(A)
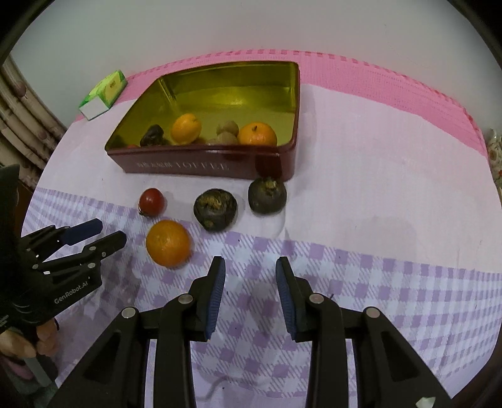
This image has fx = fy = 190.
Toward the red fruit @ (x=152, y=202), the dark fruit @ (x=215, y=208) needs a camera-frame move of 6.9 centimeters left, 0.8 centimeters up and 1.7 centimeters forward.
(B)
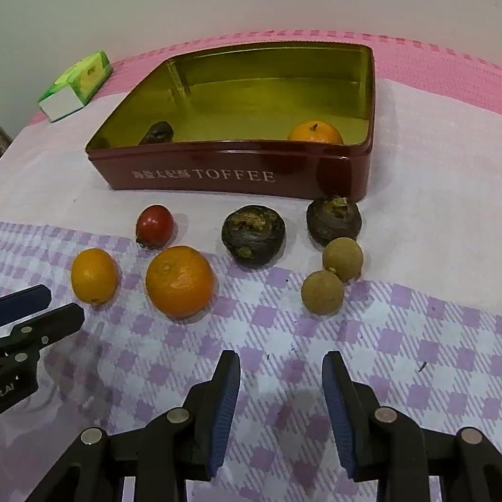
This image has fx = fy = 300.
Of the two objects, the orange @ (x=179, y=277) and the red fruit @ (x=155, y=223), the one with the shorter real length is the red fruit.
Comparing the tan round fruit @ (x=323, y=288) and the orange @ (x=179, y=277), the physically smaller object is the tan round fruit.
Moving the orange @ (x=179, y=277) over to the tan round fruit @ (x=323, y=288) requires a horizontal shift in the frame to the right.
